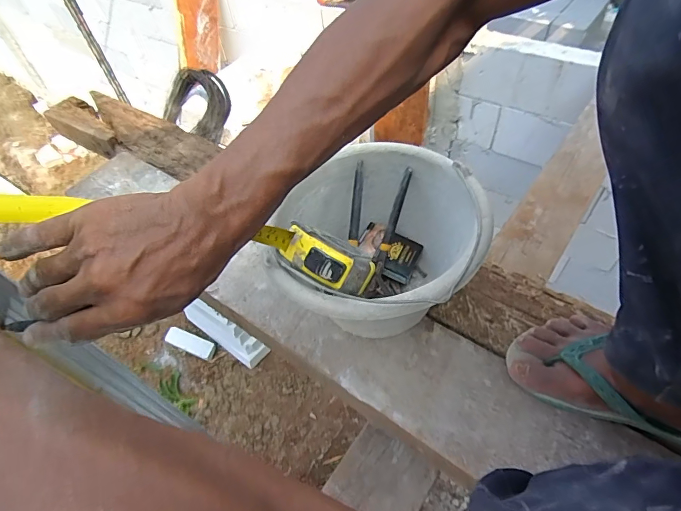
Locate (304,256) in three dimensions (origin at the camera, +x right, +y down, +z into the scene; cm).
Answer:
(-3.6, 0.0, 39.9)

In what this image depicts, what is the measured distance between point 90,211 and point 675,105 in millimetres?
341

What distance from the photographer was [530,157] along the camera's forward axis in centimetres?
157.2

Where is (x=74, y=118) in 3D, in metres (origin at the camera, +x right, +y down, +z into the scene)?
(-0.672, -0.348, 1.010)

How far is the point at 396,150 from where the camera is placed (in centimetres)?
52.0

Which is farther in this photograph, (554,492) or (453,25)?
(453,25)

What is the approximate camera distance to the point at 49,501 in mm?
88

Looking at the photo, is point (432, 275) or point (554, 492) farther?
point (432, 275)

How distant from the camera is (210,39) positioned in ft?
6.838

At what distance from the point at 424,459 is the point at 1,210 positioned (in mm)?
507

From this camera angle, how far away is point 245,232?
29.4cm

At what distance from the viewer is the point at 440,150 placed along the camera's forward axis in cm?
180.3

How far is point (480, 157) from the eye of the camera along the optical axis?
170.9cm

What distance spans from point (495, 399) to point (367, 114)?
0.377 m

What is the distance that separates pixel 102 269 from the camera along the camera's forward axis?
25.7 cm

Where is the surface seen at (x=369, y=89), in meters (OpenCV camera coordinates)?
(0.020, -0.115, 0.276)

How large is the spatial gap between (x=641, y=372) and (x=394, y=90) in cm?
35.0

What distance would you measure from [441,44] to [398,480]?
494 mm

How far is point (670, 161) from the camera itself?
0.221m

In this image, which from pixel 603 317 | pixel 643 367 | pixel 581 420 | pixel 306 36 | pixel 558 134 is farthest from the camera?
pixel 306 36

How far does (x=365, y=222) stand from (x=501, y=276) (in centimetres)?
21.9

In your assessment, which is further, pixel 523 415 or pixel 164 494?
pixel 523 415

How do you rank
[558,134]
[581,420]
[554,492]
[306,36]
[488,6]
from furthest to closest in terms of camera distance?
1. [306,36]
2. [558,134]
3. [581,420]
4. [488,6]
5. [554,492]
